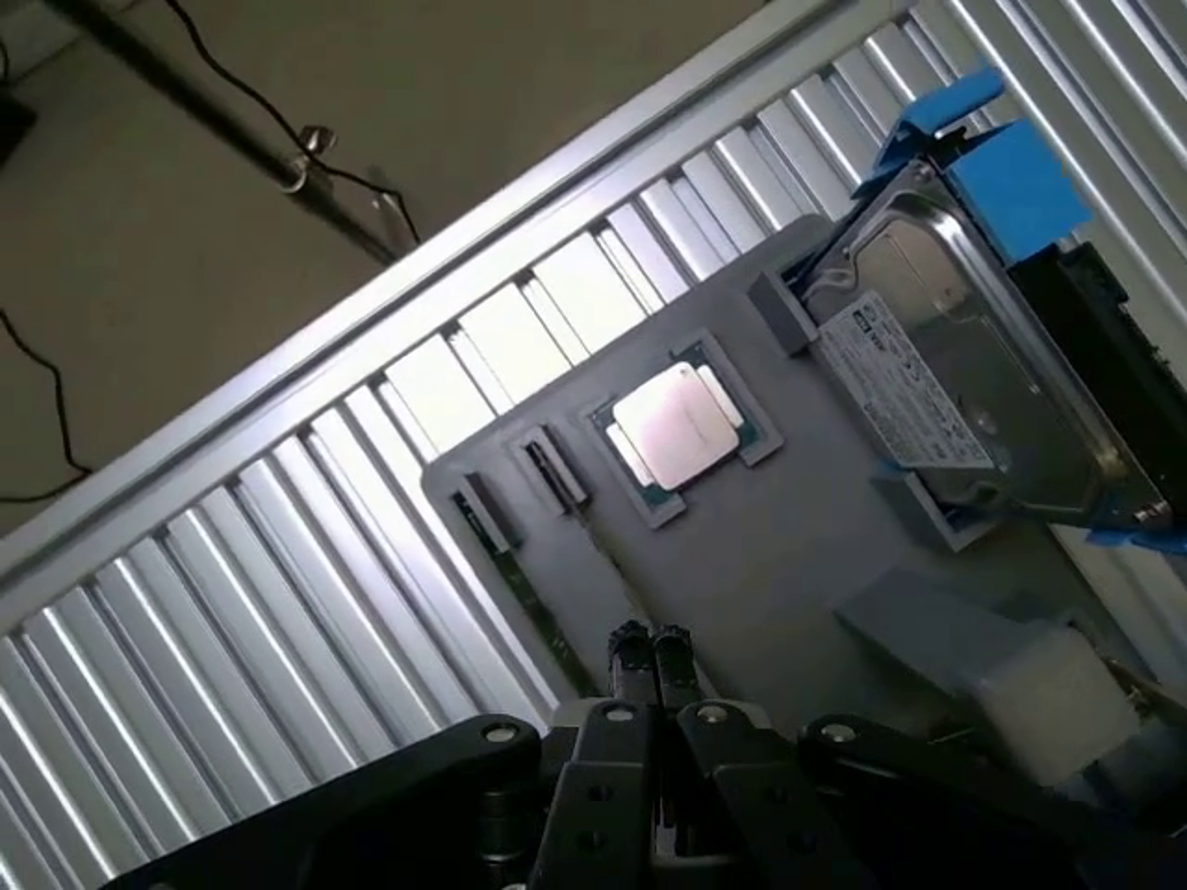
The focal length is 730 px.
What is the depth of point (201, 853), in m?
0.075
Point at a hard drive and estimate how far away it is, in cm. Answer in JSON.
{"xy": [967, 373], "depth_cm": 18.9}
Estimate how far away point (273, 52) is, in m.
1.157
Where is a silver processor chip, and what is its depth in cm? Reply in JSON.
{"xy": [676, 421], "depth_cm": 29.3}
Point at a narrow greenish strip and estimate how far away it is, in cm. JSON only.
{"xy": [529, 597], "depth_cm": 29.8}
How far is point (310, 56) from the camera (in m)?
1.151
